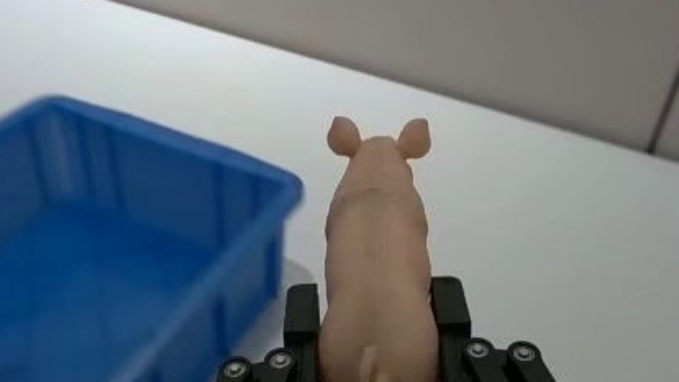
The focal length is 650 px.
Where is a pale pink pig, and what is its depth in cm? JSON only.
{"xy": [379, 343], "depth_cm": 14.4}
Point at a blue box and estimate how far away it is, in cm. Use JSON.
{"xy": [48, 286], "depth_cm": 35.1}
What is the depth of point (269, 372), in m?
0.138
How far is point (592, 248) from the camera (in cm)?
42.3
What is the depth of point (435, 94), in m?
0.583
